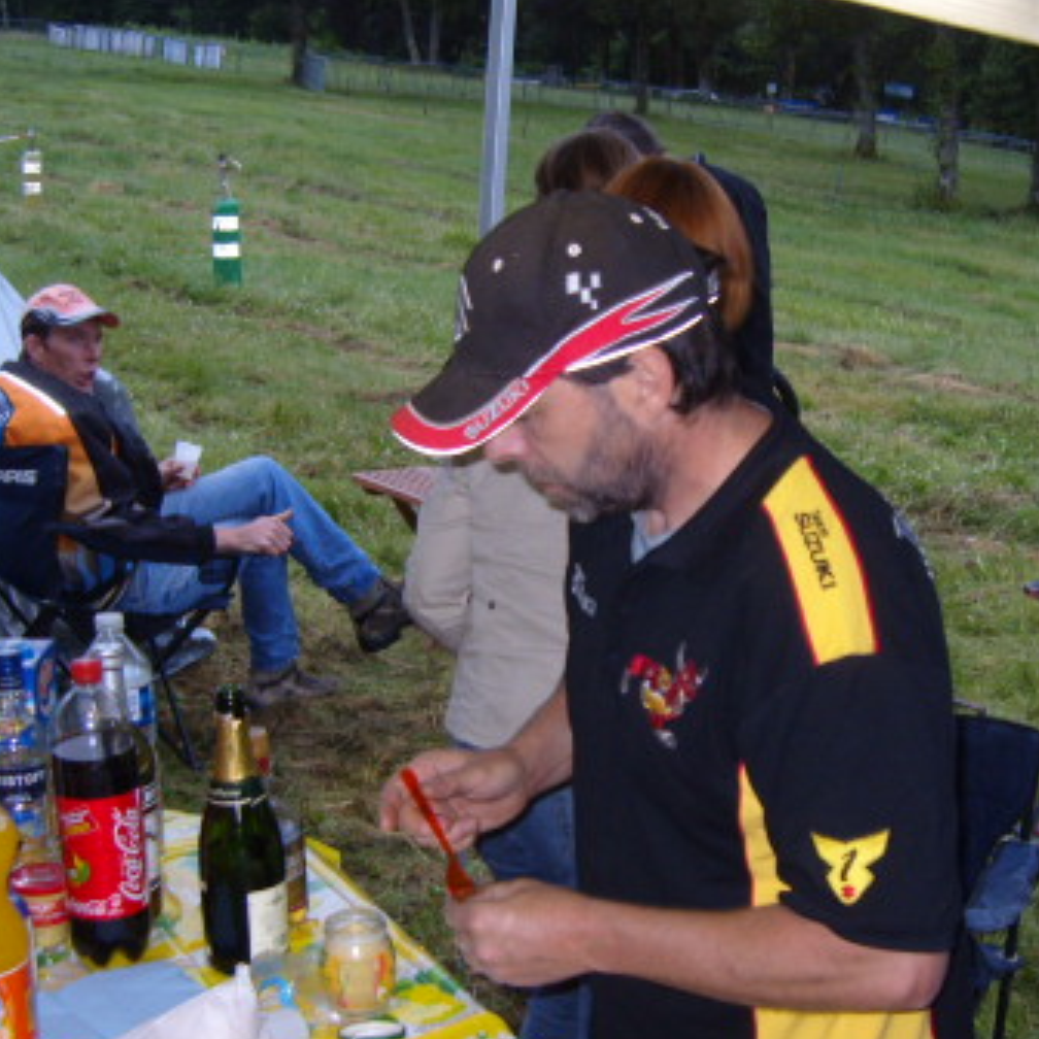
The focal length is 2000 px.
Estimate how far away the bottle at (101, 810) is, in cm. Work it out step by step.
Edge pixels: (97, 658), (103, 967)
Real span ≈ 32.2 cm
Apparent span = √((103 - 97)² + (967 - 658)²) = 309 px
Distance from the camera = focal length × real span / apparent span = 2000 × 32.2 / 309 = 208.4 cm
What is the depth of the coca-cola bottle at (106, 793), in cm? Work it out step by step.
Edge pixels: (83, 656), (110, 964)
Real span ≈ 32.1 cm
Apparent span = √((110 - 83)² + (964 - 656)²) = 309 px
Distance from the camera = focal length × real span / apparent span = 2000 × 32.1 / 309 = 207.8 cm
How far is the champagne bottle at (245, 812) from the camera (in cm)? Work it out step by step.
Edge pixels: (232, 686), (243, 967)
Real span ≈ 28.9 cm
Apparent span = √((243 - 232)² + (967 - 686)²) = 281 px
Distance from the camera = focal length × real span / apparent span = 2000 × 28.9 / 281 = 205.7 cm
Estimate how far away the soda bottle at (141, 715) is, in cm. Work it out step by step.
Edge pixels: (95, 617), (162, 906)
Real span ≈ 32.4 cm
Apparent span = √((162 - 95)² + (906 - 617)²) = 297 px
Distance from the camera = focal length × real span / apparent span = 2000 × 32.4 / 297 = 218.2 cm
